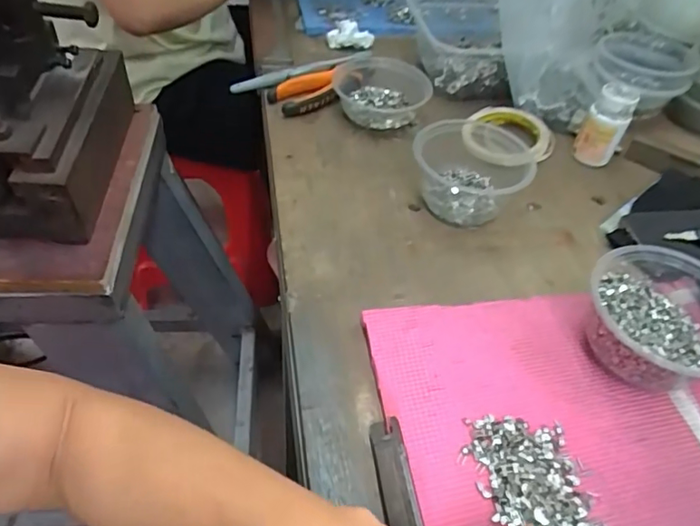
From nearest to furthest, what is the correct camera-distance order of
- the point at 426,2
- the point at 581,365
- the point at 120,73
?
the point at 581,365 < the point at 120,73 < the point at 426,2

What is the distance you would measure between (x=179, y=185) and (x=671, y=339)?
2.034 feet

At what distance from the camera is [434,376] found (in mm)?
399

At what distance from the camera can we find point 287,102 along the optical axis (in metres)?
0.629

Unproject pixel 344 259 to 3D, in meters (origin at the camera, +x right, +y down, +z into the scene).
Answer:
(-0.005, -0.003, 0.483)

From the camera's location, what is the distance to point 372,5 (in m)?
0.820

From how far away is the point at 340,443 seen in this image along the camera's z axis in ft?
1.221

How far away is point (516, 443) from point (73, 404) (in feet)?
0.935

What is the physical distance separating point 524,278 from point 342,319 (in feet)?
0.567

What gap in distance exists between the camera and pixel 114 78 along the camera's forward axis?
0.620 metres

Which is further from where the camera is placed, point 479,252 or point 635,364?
point 479,252

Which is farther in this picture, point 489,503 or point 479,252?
point 479,252

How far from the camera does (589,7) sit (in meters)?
0.639

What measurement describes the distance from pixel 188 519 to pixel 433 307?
247mm

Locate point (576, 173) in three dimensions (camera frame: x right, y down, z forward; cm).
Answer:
(25.6, -10.1, 60.3)

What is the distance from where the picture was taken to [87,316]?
529 mm

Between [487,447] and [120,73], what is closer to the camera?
[487,447]

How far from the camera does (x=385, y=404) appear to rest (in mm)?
382

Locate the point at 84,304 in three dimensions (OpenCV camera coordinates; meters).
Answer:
(-0.255, 0.040, 0.512)

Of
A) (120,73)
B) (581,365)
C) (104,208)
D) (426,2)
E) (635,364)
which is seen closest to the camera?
(635,364)

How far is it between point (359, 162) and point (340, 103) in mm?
100

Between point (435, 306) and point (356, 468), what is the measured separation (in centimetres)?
14.7

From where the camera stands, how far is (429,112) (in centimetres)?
65.0
